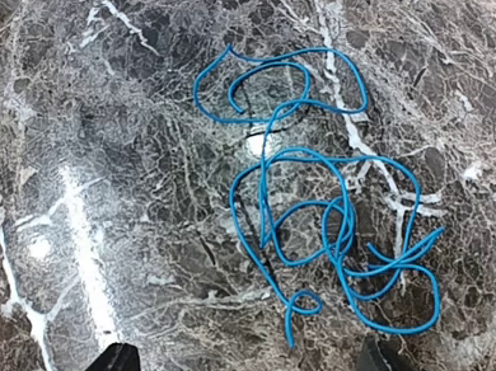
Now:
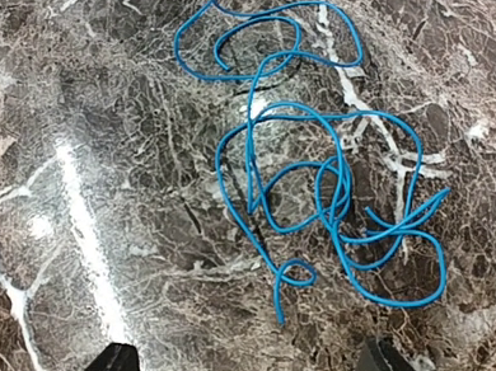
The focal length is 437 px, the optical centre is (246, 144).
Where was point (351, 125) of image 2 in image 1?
[355, 167]
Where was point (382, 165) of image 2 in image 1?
[383, 205]
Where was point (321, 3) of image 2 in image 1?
[328, 50]
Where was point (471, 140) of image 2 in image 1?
[465, 181]
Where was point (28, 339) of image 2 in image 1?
[48, 360]
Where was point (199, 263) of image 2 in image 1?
[213, 292]
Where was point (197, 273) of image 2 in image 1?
[211, 302]
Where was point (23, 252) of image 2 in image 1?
[44, 277]
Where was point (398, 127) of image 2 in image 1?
[398, 169]
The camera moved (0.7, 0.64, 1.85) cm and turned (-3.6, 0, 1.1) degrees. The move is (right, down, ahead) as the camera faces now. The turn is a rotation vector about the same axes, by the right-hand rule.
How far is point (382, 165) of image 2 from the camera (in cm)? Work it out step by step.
Match in image 1: (383, 205)
Lens distortion: too large to triangulate
Estimated depth: about 20.7 cm
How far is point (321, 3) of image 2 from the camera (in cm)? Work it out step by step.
Match in image 1: (328, 50)
Lens distortion: too large to triangulate
Estimated depth: about 25.2 cm
